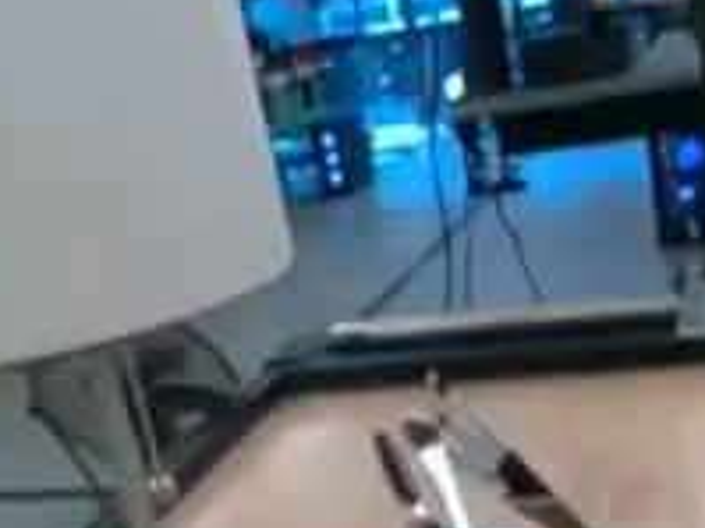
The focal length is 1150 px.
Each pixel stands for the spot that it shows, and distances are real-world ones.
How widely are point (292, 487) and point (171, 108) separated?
13.76 inches

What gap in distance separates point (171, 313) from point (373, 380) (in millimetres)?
460

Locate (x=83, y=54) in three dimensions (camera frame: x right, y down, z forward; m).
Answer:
(-0.079, -0.061, 0.346)

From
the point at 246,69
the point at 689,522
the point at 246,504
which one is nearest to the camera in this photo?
the point at 246,69

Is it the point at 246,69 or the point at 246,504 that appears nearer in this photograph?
the point at 246,69

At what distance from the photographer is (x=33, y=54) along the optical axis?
0.342m

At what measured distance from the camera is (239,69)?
38.5cm

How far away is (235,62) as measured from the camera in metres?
0.382

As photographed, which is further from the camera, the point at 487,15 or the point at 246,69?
the point at 487,15

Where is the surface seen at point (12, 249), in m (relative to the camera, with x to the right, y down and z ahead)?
(-0.102, -0.004, 0.346)

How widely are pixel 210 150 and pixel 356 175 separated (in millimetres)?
4739

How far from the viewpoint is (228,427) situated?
0.755m

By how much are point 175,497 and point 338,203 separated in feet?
14.923

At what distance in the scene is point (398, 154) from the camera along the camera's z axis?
5.059 metres

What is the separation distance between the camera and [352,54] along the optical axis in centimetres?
501.2

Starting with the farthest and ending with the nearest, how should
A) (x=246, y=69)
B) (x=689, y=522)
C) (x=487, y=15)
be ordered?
(x=487, y=15)
(x=689, y=522)
(x=246, y=69)

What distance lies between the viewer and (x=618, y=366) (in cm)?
75.3

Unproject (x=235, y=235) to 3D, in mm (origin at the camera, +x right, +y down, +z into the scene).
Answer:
(-38, -9, 377)

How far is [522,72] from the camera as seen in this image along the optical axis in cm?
120.6

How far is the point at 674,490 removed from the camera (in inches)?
22.07

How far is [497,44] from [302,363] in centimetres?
49.3

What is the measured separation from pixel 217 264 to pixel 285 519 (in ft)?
0.940
